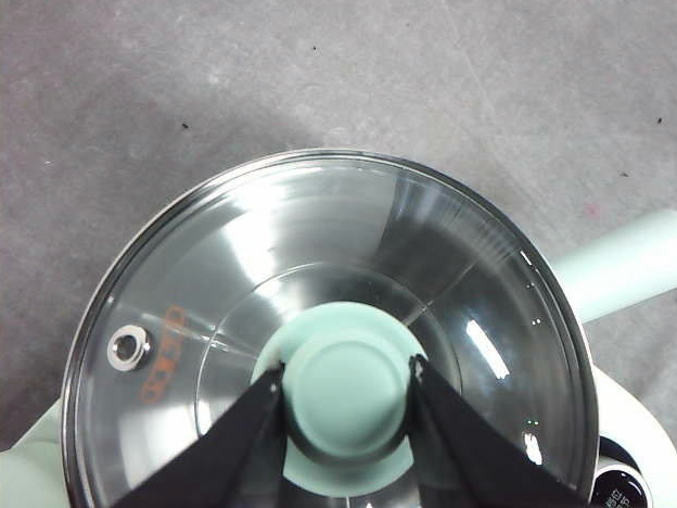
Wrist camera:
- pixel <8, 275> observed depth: 295 mm
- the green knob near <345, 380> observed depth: 106 mm
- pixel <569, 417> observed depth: 152 mm
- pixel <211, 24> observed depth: 344 mm
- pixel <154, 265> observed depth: 150 mm
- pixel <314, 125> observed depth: 329 mm
